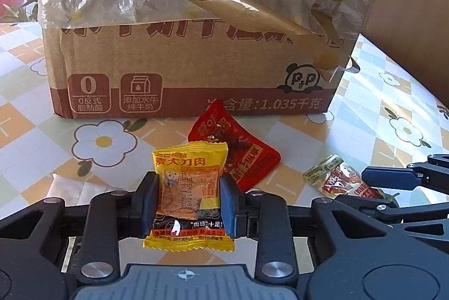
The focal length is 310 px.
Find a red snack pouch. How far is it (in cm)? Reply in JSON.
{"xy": [250, 158], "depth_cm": 26.0}
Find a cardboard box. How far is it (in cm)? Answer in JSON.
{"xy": [160, 69], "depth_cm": 25.1}
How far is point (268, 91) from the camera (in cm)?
28.8
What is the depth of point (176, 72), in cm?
25.5
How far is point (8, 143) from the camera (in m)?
0.237
